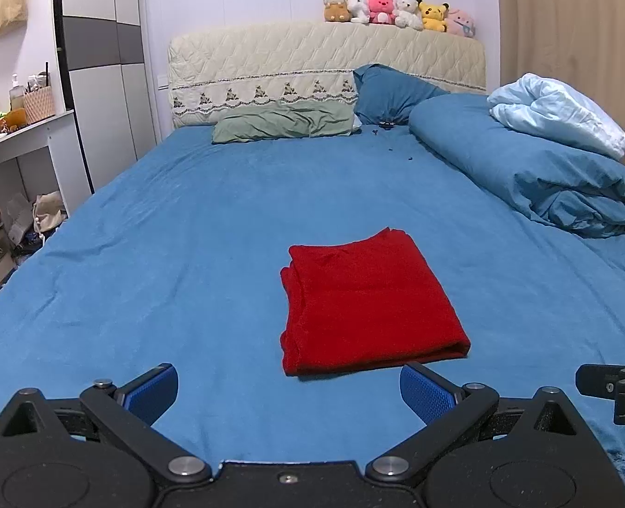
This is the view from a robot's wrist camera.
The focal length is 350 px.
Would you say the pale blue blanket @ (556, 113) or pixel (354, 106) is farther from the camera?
pixel (354, 106)
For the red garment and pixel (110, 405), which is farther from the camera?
the red garment
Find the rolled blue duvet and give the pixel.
(538, 174)
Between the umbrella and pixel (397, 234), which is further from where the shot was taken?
no umbrella in view
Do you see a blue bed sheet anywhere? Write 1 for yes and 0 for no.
1
